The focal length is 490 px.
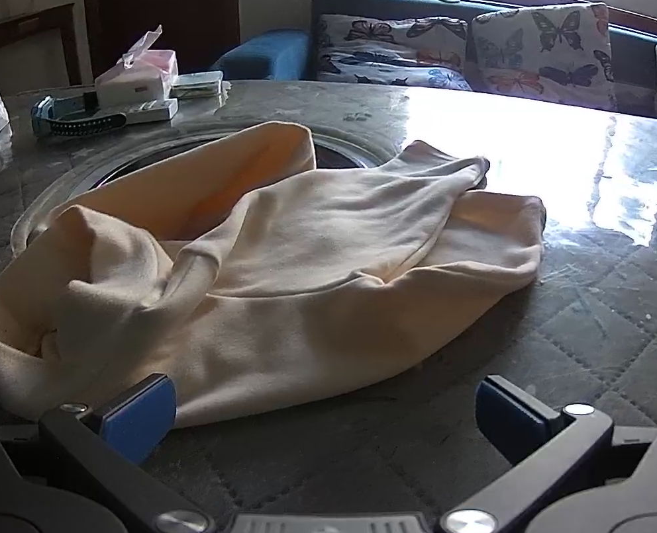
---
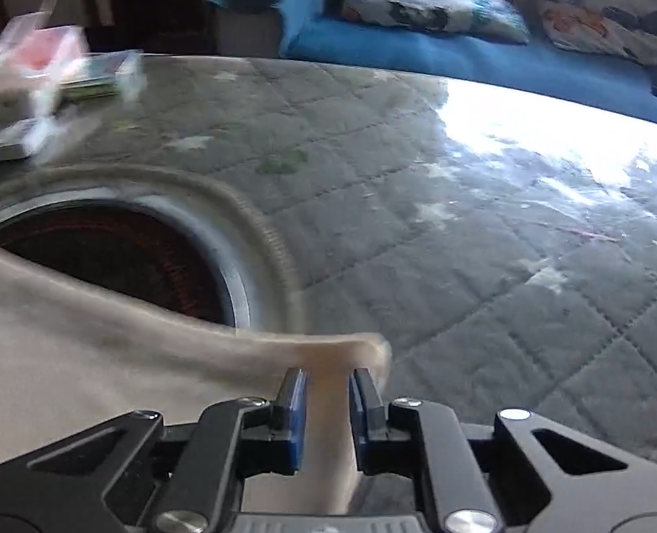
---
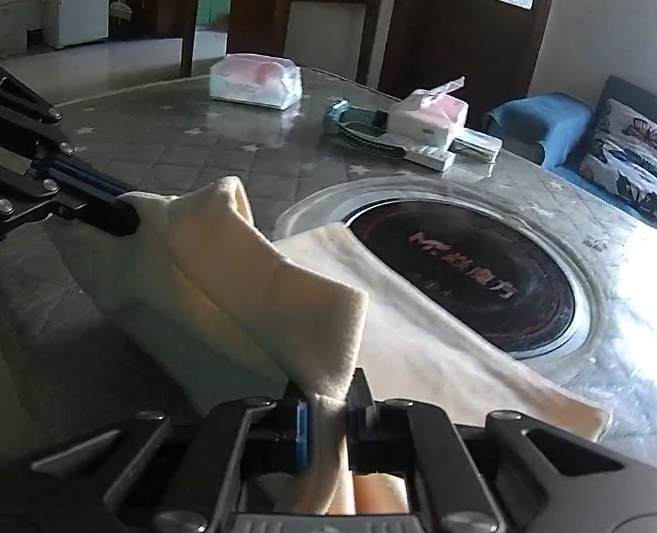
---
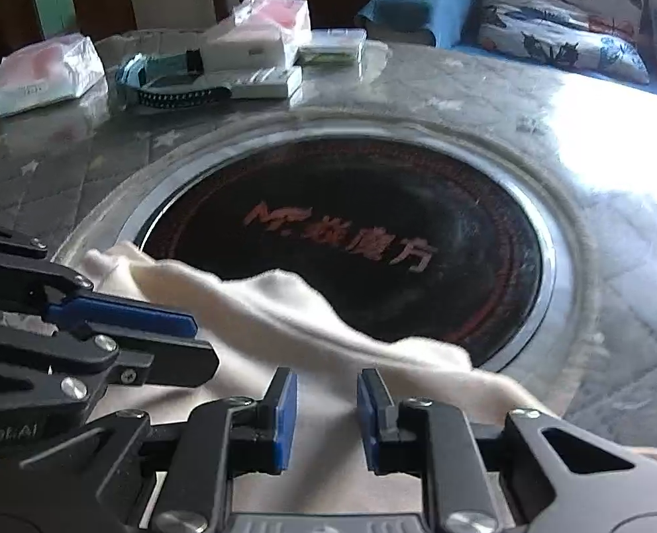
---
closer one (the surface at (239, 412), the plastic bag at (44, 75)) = surface at (239, 412)
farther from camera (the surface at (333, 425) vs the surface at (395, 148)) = surface at (395, 148)
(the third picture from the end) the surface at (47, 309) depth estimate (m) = 0.230
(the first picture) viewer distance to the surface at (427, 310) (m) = 0.215
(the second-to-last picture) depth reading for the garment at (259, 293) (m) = 0.158
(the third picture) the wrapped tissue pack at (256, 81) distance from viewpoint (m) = 0.682
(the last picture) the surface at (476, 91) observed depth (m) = 0.415
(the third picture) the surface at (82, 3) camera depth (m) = 3.351
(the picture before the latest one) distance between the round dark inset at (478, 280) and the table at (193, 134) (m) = 0.390
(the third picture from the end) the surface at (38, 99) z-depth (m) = 0.357
